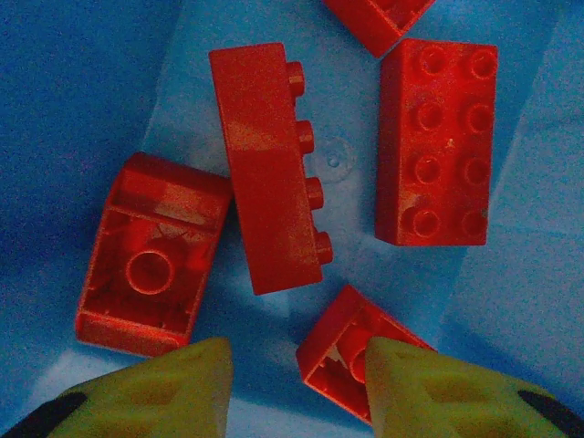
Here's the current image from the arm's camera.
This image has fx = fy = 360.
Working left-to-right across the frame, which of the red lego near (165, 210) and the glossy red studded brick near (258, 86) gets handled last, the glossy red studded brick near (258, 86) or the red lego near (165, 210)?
The glossy red studded brick

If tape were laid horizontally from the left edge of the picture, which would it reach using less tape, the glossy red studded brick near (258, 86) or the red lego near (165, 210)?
The red lego

